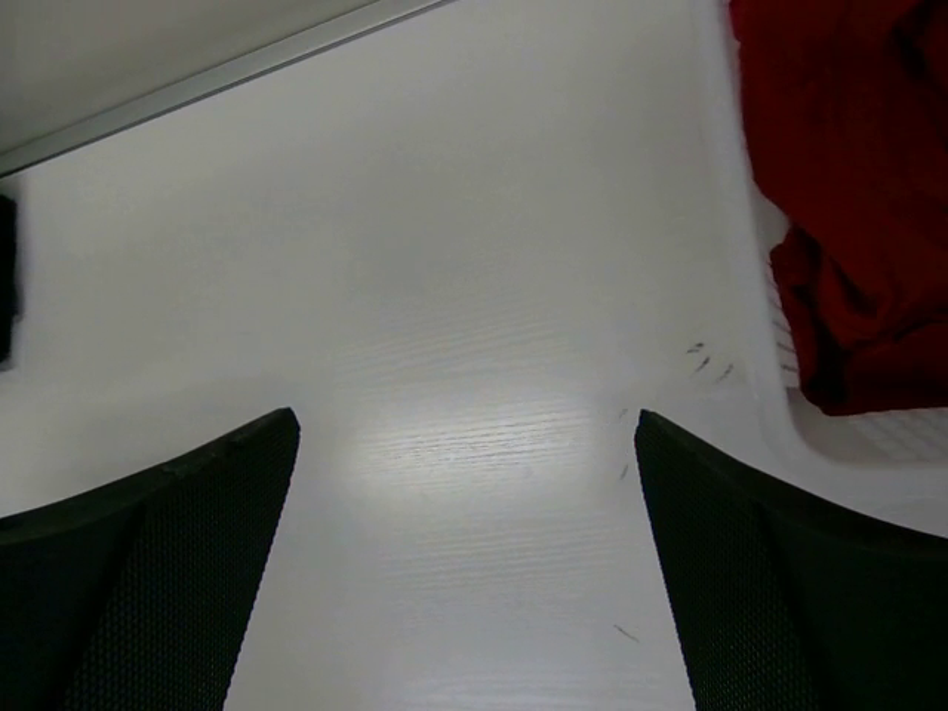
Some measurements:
Measured along the approach axis, the fingertips are short of the white basket near (886, 458) by 3.8 cm.
The remaining forward travel before the fingers are even with the cloth near (845, 80) is 18.0 cm.
The left/right displacement of the cloth near (845, 80) relative to the tool tip is 16.6 cm right.
The side-to-side move that centers the gripper on the white basket near (886, 458) is 17.0 cm right.
